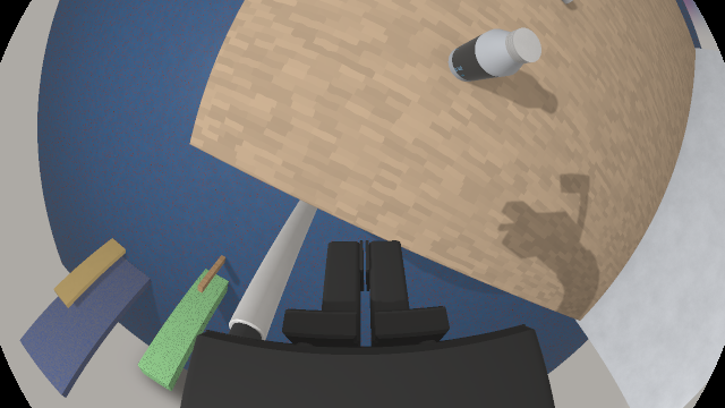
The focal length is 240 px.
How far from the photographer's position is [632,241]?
1.235 ft

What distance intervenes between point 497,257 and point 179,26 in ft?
6.123

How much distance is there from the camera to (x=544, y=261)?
15.08 inches

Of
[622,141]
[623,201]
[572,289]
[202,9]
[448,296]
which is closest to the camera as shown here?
[622,141]

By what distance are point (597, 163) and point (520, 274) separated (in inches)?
10.67

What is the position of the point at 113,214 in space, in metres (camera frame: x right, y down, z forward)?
(-2.329, 0.101, 1.405)

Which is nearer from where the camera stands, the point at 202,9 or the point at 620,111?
the point at 620,111

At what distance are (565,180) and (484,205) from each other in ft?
0.577

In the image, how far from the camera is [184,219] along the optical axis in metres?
1.397

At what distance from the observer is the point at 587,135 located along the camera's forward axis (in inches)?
11.10

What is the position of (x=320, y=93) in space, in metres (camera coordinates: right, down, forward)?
(-0.053, -0.138, 0.279)

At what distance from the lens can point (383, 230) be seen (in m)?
0.354

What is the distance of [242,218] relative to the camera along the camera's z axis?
1.383 meters

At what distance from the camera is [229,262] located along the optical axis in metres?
1.527

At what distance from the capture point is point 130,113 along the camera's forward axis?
1078mm

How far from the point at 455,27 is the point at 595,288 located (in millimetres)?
749

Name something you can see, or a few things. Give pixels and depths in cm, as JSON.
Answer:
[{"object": "bottle", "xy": [494, 54], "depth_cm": 16.2}]

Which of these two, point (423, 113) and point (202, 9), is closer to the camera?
point (423, 113)
